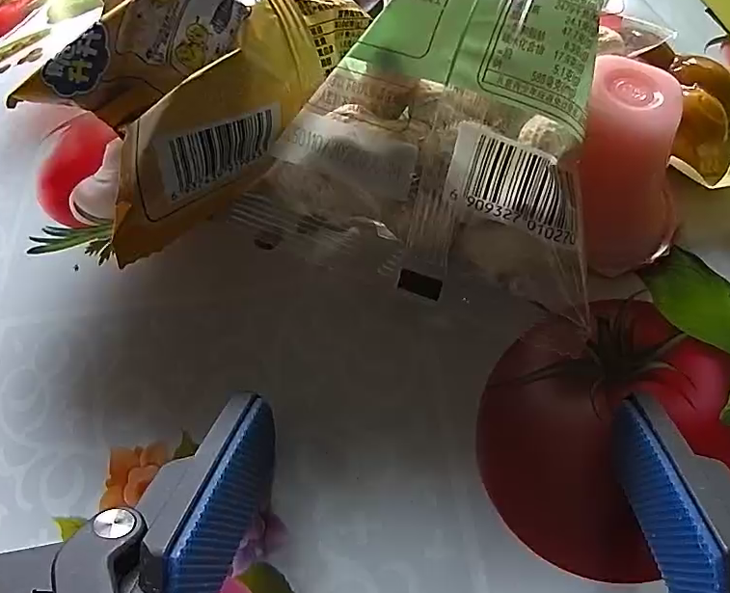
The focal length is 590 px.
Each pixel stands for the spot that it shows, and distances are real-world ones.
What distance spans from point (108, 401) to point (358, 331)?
64 millimetres

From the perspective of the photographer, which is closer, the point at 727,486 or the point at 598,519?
the point at 727,486

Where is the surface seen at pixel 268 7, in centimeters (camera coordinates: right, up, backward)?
(-2.4, 6.6, -12.5)

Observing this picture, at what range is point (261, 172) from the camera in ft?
0.451

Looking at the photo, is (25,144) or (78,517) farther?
(25,144)

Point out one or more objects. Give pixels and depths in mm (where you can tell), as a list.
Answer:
- clear biscuit bag [461, 105]
- pink jelly cup [623, 154]: 116 mm
- snacks [365, 55]: 113 mm
- counter [344, 568]: 110 mm
- yellow packet [209, 87]: 121 mm

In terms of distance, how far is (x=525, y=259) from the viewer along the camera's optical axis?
118mm

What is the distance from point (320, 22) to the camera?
0.440 feet

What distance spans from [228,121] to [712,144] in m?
0.128

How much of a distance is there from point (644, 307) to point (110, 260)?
14.2 cm

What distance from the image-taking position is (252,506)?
107mm

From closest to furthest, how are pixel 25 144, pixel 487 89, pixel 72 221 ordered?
pixel 487 89 < pixel 72 221 < pixel 25 144

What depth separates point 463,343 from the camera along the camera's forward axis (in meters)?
0.133

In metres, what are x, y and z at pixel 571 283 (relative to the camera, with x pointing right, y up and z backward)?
(0.043, 0.003, -0.119)

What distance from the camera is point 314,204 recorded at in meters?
0.138

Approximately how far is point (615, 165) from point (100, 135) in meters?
0.162

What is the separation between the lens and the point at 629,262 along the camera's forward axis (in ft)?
0.446

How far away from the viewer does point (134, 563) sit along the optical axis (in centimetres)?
7.6
